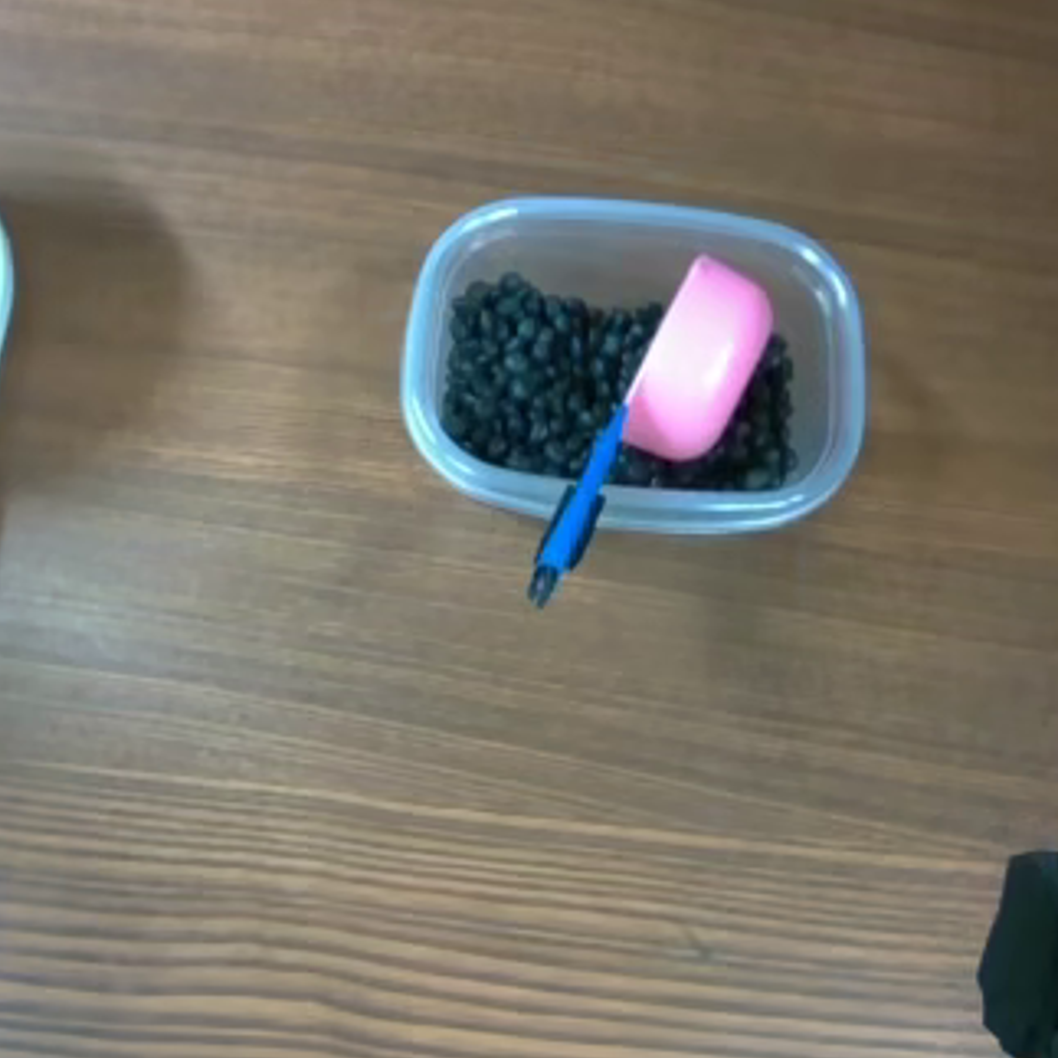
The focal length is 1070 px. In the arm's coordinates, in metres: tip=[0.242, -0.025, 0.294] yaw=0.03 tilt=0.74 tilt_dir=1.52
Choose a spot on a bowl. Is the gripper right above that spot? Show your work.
Bowl: at (601, 250)
Spot straight below the gripper: (448, 864)
Offset right in the picture: about 0.052 m
Offset up in the picture: about 0.223 m
Picture right, in the arm's axes = (cos(yaw), sin(yaw)) = (cos(0.03), sin(0.03)) = (1.000, 0.030)
Picture up, in the arm's axes = (-sin(yaw), cos(yaw)) = (-0.030, 1.000)
Move = offset right * picture right + offset up * picture up = 0.052 * (1.000, 0.030) + 0.223 * (-0.030, 1.000) = (0.045, 0.225) m
New position = tip + move = (0.242, -0.025) + (0.045, 0.225) = (0.287, 0.200) m
Length of the move = sqrt(0.045^2 + 0.225^2) = 0.229 m
Lined up (within 0.02 m)? 0.229 >= 0.02, so no
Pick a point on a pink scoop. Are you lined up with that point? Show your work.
Pink scoop: at (702, 355)
Spot straight below the gripper: (448, 864)
Offset right in the picture: about 0.081 m
Offset up in the picture: about 0.167 m
Picture right, in the arm's axes = (cos(yaw), sin(yaw)) = (cos(0.03), sin(0.03)) = (1.000, 0.030)
Picture up, in the arm's axes = (-sin(yaw), cos(yaw)) = (-0.030, 1.000)
Move = offset right * picture right + offset up * picture up = 0.081 * (1.000, 0.030) + 0.167 * (-0.030, 1.000) = (0.076, 0.169) m
New position = tip + move = (0.242, -0.025) + (0.076, 0.169) = (0.318, 0.144) m
Length of the move = sqrt(0.076^2 + 0.169^2) = 0.185 m
Lined up (within 0.02 m)? 0.185 >= 0.02, so no
